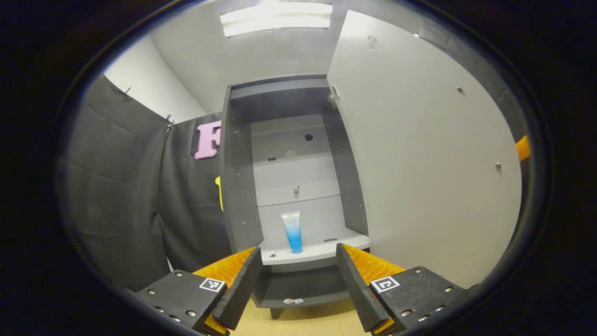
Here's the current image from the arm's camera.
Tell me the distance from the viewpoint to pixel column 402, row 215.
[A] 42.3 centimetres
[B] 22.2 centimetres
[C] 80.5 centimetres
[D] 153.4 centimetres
B
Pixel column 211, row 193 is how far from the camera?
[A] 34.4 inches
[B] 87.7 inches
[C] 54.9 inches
A
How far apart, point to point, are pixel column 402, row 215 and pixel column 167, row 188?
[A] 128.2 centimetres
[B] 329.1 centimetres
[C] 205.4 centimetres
A
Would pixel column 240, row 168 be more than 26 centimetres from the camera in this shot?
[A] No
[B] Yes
B
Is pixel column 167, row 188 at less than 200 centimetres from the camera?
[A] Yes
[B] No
A
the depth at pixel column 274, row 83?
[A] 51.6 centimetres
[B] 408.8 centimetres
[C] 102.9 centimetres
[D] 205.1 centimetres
A
